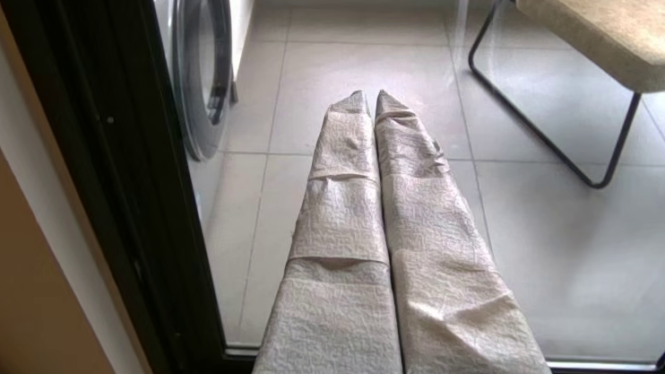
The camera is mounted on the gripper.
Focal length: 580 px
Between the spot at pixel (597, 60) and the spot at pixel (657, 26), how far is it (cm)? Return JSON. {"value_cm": 16.0}
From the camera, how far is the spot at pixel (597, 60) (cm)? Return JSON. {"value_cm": 129.9}
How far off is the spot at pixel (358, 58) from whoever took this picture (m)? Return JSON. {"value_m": 1.762}
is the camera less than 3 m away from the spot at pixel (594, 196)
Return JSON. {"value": true}
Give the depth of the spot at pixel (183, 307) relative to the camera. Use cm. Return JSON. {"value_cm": 95.1}
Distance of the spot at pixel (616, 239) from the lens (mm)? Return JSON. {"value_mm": 1367}
